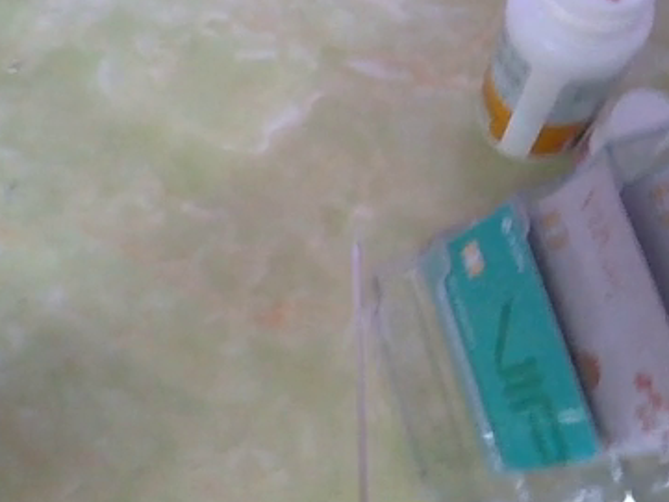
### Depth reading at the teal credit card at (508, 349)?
Roughly 24.8 centimeters

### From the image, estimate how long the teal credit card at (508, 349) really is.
Roughly 8.5 centimeters

